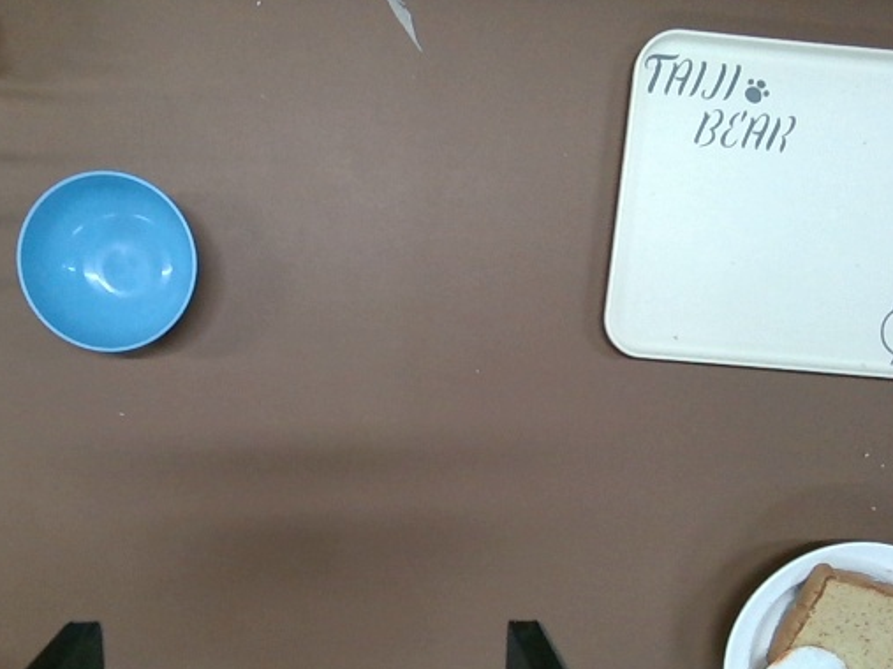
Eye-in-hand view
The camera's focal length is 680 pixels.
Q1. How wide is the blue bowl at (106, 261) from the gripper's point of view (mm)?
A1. Around 139 mm, I'd say.

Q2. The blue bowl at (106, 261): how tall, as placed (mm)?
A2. It's 28 mm tall.

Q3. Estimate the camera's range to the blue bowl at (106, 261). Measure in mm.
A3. 557 mm.

